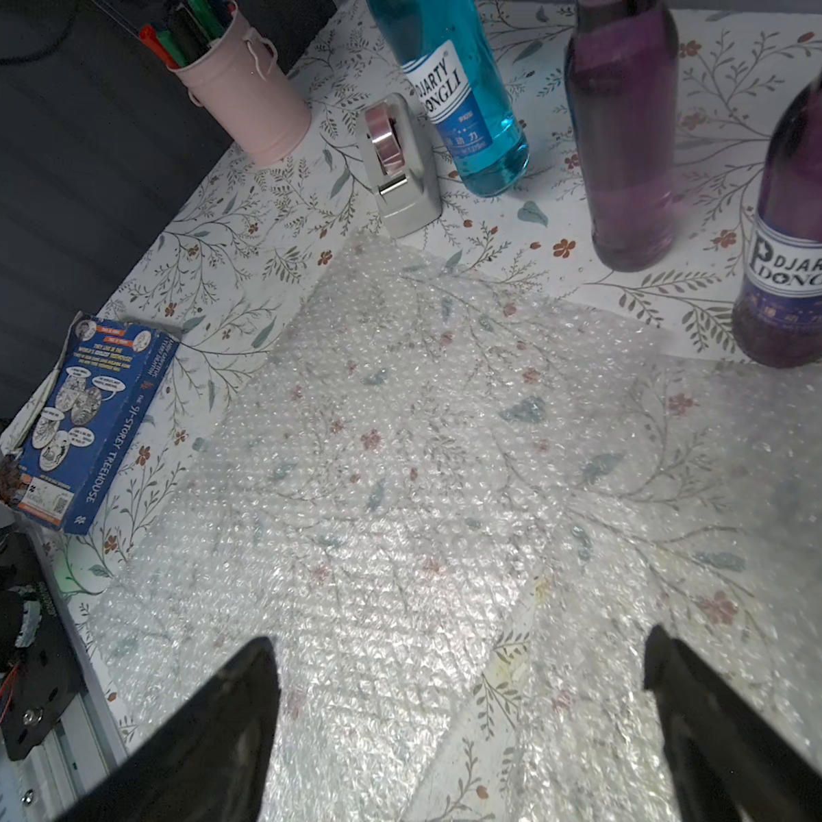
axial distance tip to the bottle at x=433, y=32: 24.2 cm.
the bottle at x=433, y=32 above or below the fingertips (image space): Above.
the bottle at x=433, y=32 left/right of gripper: Left.
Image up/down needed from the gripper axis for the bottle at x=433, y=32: Up.
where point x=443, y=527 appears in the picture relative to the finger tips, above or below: Above.
